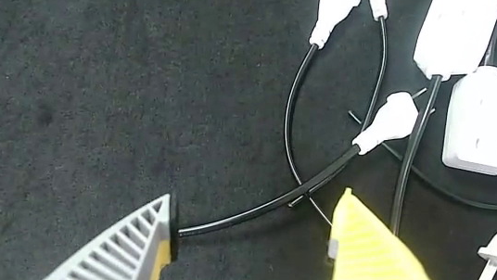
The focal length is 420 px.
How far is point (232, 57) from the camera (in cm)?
23.9
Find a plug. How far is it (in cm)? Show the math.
Position in the image: (391, 116)
Edge pixels: (371, 150), (412, 99)
Size in the image = √((412 - 371)² + (150 - 99)²) = 65 px
Real size ≈ 3.4 cm
Depth = focal length · real size / size in the image = 420 · 3.4 / 65 = 22.0 cm
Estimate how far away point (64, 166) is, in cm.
22.6
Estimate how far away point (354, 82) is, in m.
0.236
